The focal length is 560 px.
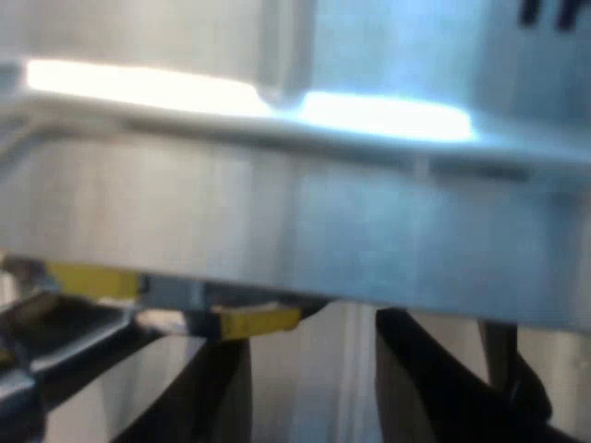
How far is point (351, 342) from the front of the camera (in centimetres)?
19.4

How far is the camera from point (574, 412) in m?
0.190

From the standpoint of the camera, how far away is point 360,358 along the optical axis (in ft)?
0.638

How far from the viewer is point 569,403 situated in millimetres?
189

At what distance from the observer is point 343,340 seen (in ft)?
0.635

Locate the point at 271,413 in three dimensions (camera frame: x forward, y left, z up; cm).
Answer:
(20.1, 1.1, -6.4)

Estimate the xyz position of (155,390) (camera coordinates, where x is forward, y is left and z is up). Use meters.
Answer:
(0.203, 0.053, -0.057)

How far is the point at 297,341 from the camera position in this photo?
0.635 ft

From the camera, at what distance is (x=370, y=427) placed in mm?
201

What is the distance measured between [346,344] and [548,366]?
6.6 cm

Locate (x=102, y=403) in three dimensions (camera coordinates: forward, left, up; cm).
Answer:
(20.5, 7.2, -6.2)

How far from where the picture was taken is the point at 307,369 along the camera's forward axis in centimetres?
19.6

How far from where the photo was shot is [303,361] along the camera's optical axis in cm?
19.5
